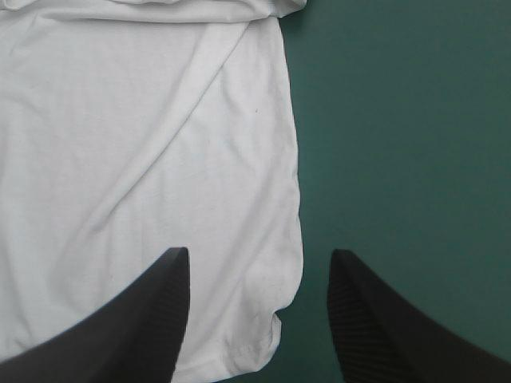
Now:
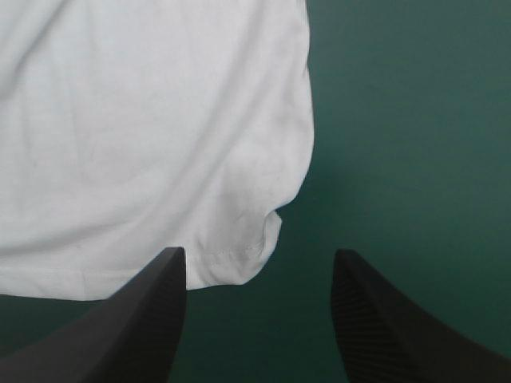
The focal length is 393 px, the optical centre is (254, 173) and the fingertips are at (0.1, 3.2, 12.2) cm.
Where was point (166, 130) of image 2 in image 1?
[206, 255]
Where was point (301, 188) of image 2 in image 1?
[296, 297]
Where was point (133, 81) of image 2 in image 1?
[185, 221]
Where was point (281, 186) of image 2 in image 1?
[282, 294]
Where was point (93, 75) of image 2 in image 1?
[159, 216]
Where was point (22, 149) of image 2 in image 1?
[104, 266]
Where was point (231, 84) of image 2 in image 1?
[250, 224]
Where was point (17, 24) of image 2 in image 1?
[115, 184]
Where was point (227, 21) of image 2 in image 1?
[249, 185]
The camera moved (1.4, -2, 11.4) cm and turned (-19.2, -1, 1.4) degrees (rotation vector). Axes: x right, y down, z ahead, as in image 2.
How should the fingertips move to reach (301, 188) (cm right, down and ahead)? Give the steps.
In image 1: (296, 297)
Lens distortion: small
Without the rotation = (296, 297) rotated by (19.2, 1, -1.4) degrees = (302, 160)
Shift in y = 160 - 188 = -28 px
Pixels from centre = 160 - 173 = -13 px
Depth = (focal length × move down - pixels from centre × move ahead) / shift = (393 × (-2) - (-13) × 11.4) / (-28) = (-786 - (-148.2)) / (-28) = -637.8 / (-28) = 22.8 cm
Right of the camera = (x - centre x) × depth / focal length = (301 - 254) × 22.8 / 393 = 2.7 cm
Down from the camera = (y - centre y) × depth / focal length = (188 - 173) × 22.8 / 393 = 0.9 cm
Offset = (right, down, depth) - fingertips = (2.7, 0.9, 22.8) - (0.1, 3.2, 12.2) = (2.6, -2.3, 10.6) cm
Between the fingers? no
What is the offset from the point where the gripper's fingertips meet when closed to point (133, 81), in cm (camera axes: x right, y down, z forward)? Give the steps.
In image 1: (185, 221)
Lens distortion: small
Without the rotation = (185, 221) rotated by (19.2, 1, -1.4) degrees = (191, 89)
Shift in x = 191 - 133 = 58 px
Pixels from centre = 191 - 254 = -63 px
Depth = (focal length × move right - pixels from centre × move ahead) / shift = (393 × 1.4 - (-63) × 11.4) / 58 = (550.2 - (-718.2)) / 58 = 1268.4 / 58 = 21.9 cm
Right of the camera = (x - centre x) × depth / focal length = (133 - 254) × 21.9 / 393 = -6.7 cm
Down from the camera = (y - centre y) × depth / focal length = (81 - 173) × 21.9 / 393 = -5.1 cm
Offset = (right, down, depth) - fingertips = (-6.7, -5.1, 21.9) - (0.1, 3.2, 12.2) = (-6.8, -8.3, 9.7) cm
Between the fingers? no
